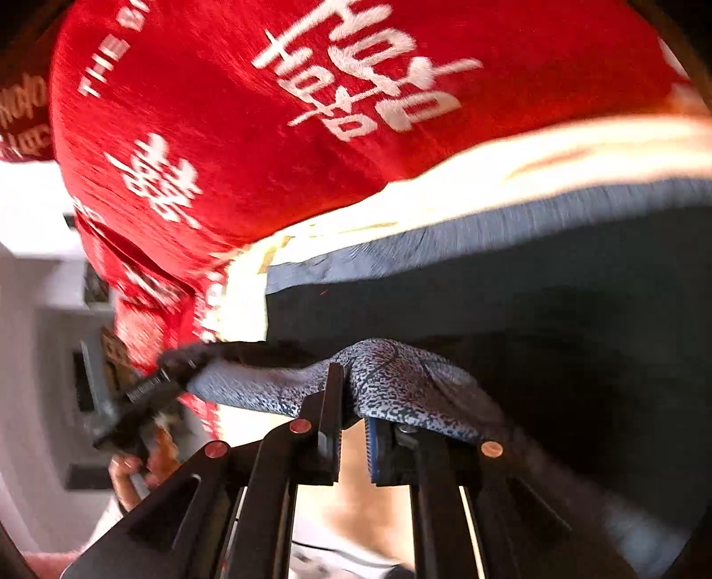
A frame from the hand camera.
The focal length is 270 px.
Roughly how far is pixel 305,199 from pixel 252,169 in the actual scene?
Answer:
about 8 centimetres
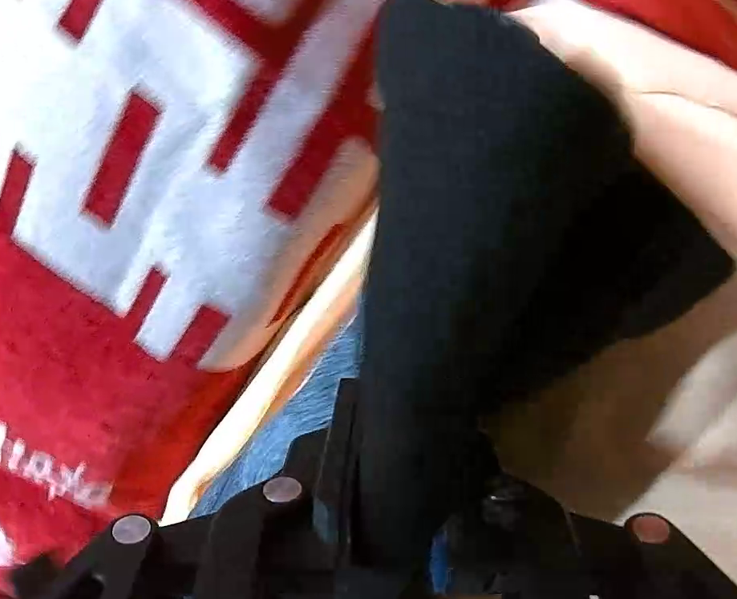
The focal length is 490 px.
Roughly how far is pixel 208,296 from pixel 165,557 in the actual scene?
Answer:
about 19 centimetres
